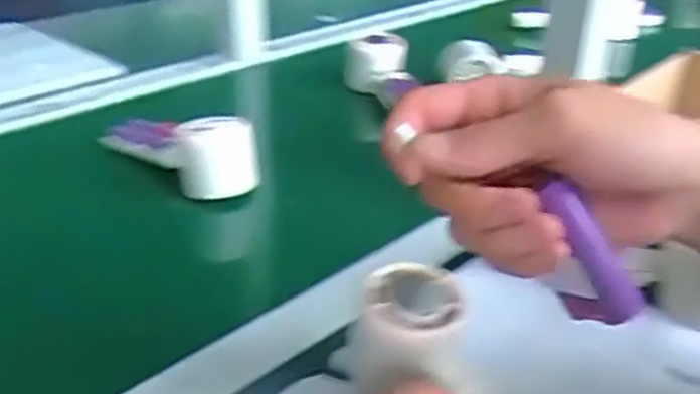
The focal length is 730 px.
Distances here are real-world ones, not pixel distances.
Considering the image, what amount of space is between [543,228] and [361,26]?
33.72 inches

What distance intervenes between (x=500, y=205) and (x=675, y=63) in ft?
1.681

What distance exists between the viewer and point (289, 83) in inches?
32.39

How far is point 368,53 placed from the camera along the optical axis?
0.806 meters

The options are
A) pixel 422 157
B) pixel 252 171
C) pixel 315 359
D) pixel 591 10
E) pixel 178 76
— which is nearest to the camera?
pixel 422 157

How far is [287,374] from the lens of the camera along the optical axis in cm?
41.1

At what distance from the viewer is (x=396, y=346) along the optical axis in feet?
1.177

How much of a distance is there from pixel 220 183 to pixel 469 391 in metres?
0.300

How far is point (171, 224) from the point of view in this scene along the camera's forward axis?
0.600 m

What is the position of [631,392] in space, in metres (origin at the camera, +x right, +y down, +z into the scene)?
(0.152, 0.106, 0.395)

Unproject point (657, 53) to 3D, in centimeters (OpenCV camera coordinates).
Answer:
(48.1, -22.4, 114.5)

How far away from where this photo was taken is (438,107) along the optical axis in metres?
0.287

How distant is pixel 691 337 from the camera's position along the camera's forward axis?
1.416 feet

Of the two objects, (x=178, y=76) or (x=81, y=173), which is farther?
(x=178, y=76)

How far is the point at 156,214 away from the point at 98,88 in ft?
0.894

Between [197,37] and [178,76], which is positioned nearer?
[178,76]

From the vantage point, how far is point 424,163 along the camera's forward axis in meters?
0.266

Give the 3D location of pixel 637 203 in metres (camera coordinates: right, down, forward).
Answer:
(0.109, 0.002, 0.278)

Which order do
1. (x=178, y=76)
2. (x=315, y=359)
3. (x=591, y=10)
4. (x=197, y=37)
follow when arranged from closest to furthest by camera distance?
(x=315, y=359)
(x=178, y=76)
(x=591, y=10)
(x=197, y=37)

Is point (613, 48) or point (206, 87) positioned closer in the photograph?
point (206, 87)

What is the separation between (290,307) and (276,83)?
1.360 feet

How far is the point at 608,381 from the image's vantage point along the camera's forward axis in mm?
400

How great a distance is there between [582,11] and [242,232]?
0.674 metres
